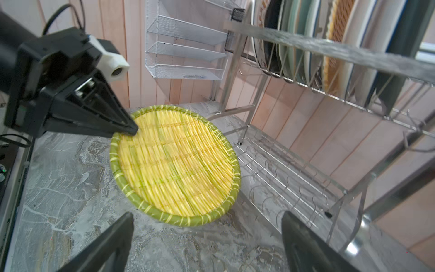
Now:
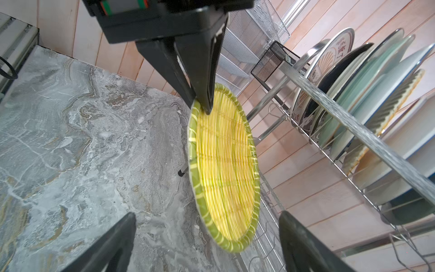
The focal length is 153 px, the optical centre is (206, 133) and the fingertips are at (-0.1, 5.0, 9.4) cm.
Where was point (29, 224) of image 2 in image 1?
[74, 246]
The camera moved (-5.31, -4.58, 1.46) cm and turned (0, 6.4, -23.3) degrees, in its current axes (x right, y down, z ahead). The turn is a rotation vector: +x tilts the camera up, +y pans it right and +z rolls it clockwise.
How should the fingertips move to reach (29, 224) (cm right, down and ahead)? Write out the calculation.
Match in image 1: (74, 246)
Lens distortion: small, but non-square pixels can throw off triangulation
Depth ≈ 20.1 cm
Right of the camera ≈ -23.5 cm
Down from the camera ≈ 11.3 cm
From the fingertips = (right, down, depth) - fingertips = (-23.5, 11.3, 20.1) - (-0.1, 5.0, 9.4) = (-23.4, 6.3, 10.7) cm
If I closed now, would that point be between the fingertips? no
